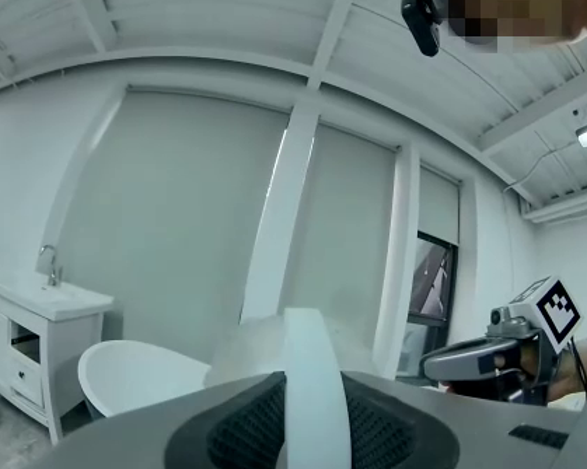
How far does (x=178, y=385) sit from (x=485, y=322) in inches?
97.84

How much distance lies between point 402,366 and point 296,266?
1.541m

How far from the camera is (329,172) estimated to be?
164.3 centimetres

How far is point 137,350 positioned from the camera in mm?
837

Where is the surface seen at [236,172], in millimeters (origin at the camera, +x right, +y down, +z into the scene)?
(-412, -451, 1515)

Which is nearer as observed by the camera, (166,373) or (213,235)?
(166,373)

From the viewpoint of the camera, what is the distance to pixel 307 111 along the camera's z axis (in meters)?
1.599

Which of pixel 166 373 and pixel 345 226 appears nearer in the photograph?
pixel 166 373

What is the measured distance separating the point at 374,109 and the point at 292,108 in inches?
27.46

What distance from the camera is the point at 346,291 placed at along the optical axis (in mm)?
1436

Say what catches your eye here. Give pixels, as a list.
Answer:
- white handle (311, 403)

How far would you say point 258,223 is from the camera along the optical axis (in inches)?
57.27

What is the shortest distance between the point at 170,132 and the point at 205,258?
105.3cm

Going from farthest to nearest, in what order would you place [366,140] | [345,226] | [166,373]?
1. [366,140]
2. [345,226]
3. [166,373]

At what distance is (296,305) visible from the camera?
1.345 meters

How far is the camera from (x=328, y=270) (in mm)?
1448

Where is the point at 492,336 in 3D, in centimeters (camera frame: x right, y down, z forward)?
(24.8, 11.6, 18.1)

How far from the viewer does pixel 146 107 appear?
152.2cm
